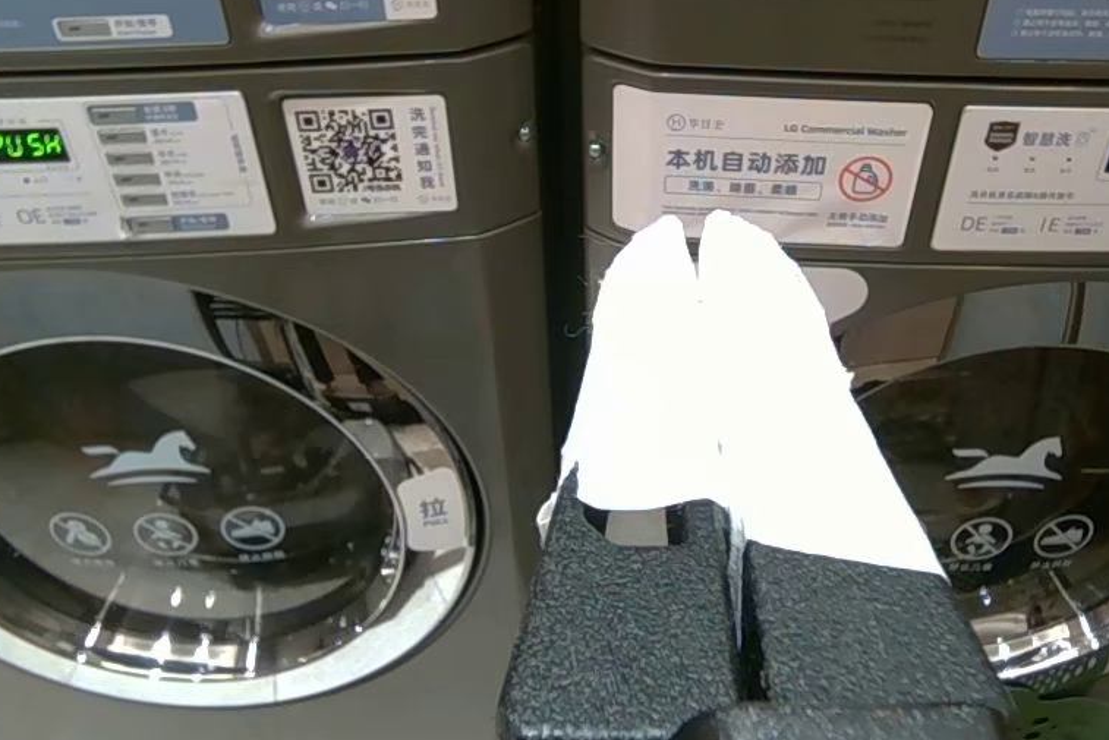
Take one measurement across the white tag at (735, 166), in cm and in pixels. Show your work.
True size: about 18.8 cm
Edge pixels: (612, 159), (917, 177)
Size in the image = sqrt((917 - 612)^2 + (177 - 159)^2) = 306 px
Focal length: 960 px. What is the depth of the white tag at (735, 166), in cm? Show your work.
Depth = focal length * true size / size in the image = 960 * 18.8 / 306 = 59.0 cm
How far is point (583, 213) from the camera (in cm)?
68.1
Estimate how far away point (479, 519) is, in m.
0.836
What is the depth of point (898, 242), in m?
0.618
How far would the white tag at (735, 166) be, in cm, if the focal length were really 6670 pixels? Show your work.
Depth = focal length * true size / size in the image = 6670 * 18.8 / 306 = 409.8 cm
